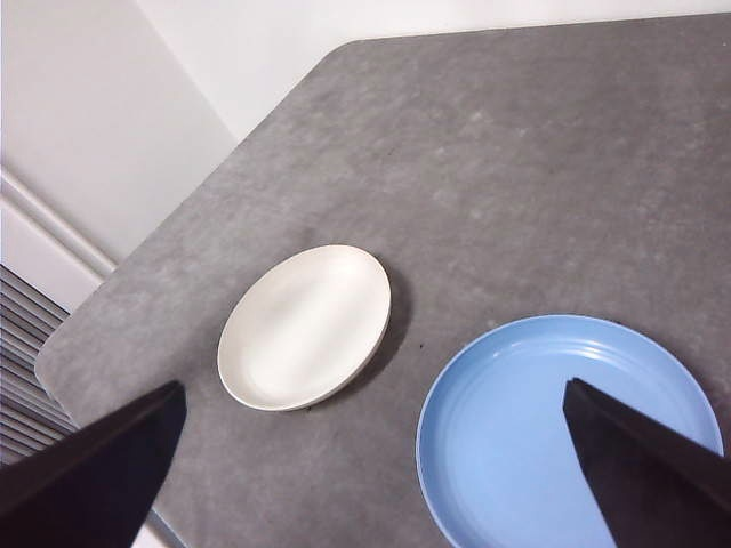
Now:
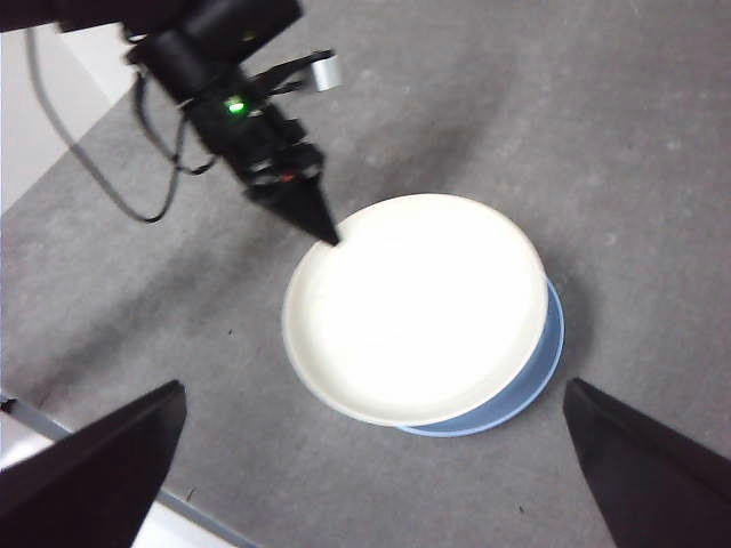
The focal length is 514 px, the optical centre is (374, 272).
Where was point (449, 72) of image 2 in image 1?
[573, 111]
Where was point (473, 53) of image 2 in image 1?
[604, 87]
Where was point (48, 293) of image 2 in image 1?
[149, 346]
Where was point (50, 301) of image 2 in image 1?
[149, 355]
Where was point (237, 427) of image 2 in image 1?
[304, 528]
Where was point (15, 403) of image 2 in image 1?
hidden
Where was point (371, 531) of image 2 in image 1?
out of view
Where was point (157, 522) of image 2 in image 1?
out of view
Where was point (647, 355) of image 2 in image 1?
out of view
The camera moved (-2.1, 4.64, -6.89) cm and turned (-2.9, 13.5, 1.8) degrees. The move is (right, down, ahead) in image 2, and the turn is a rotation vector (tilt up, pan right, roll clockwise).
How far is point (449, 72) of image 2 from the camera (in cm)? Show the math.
Match in image 1: (573, 111)
Lens distortion: small
With the camera's turn undone = (573, 111) rotated by (2.9, -13.5, -1.8) degrees = (440, 88)
Parallax in y = 88 - 72 = 16 px
Pixels from centre = 88 - 272 = -184 px
Depth = (focal length · move down - pixels from centre · move ahead) / parallax = (514 · 4.64 - (-184) · (-6.89)) / 16 = (2384.96 - 1267.76) / 16 = 1117.2 / 16 = 69.8 cm
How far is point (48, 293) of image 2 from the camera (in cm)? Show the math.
Match in image 1: (149, 346)
Lens distortion: small
With the camera's turn undone = (149, 346) rotated by (2.9, -13.5, -1.8) degrees = (-10, 339)
Parallax in x = -10 - 48 = -58 px
Pixels from centre = -10 - 374 = -384 px
Depth = (focal length · move right - pixels from centre · move ahead) / parallax = (514 · (-2.1) - (-384) · (-6.89)) / (-58) = (-1079.4 - 2645.76) / (-58) = -3725.16 / (-58) = 64.2 cm
